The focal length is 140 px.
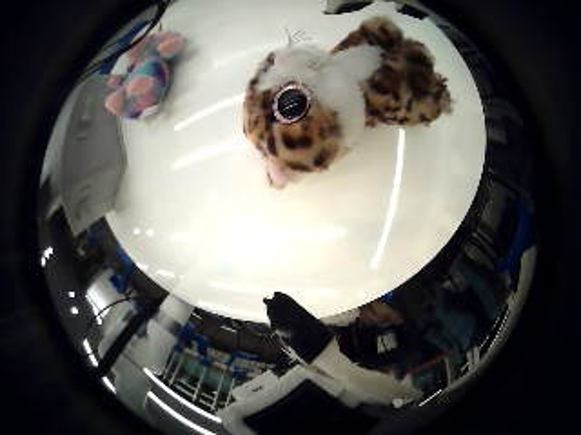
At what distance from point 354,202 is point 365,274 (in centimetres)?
10.9

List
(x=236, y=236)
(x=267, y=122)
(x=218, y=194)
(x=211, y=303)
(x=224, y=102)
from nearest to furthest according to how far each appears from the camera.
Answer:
1. (x=267, y=122)
2. (x=224, y=102)
3. (x=218, y=194)
4. (x=236, y=236)
5. (x=211, y=303)

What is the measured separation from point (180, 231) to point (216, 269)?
8.3 cm

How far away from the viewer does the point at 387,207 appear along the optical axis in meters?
0.123

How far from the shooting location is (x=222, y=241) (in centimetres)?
17.0

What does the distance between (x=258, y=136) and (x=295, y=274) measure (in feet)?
0.548

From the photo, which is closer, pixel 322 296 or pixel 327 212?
pixel 327 212

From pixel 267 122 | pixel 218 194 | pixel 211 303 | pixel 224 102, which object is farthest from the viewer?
pixel 211 303

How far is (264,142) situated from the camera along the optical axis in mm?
67

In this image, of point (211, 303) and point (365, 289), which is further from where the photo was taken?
point (211, 303)

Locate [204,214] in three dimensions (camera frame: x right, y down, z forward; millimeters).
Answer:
(-106, 0, 156)

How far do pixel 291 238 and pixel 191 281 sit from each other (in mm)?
250

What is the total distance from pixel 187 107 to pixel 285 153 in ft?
0.483

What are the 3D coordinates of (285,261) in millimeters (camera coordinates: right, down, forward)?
(-3, 60, 169)

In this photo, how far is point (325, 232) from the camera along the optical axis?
144 millimetres

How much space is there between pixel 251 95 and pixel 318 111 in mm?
40

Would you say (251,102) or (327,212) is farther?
(327,212)

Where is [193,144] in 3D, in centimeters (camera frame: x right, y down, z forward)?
(-10.4, -7.8, 12.1)

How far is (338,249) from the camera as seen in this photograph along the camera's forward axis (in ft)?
0.496

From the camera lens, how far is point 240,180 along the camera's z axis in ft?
0.434

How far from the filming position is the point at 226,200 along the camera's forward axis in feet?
0.471

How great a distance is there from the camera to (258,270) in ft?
0.600

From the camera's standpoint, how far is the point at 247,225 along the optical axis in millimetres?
153
